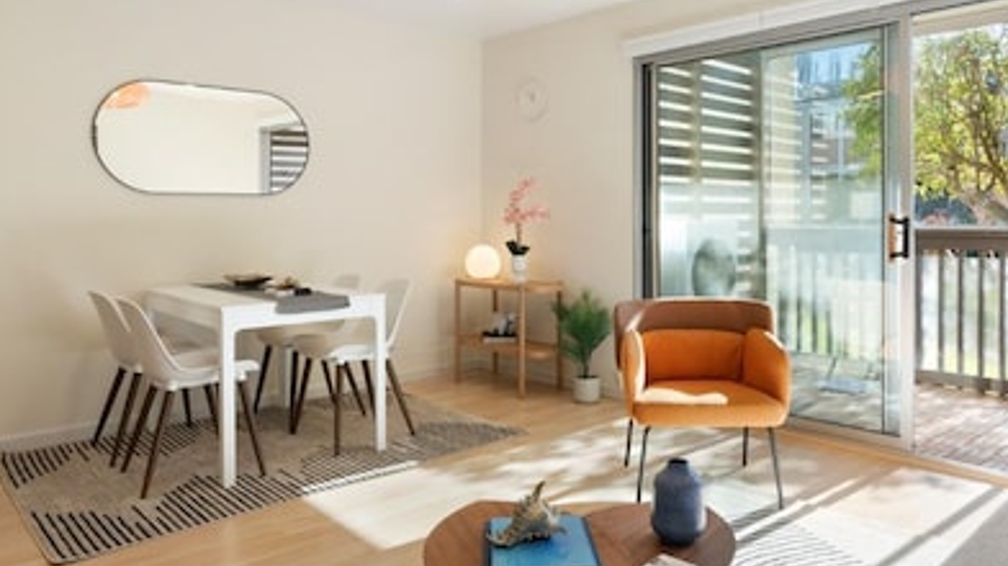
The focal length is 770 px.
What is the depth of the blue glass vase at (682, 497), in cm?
178.5
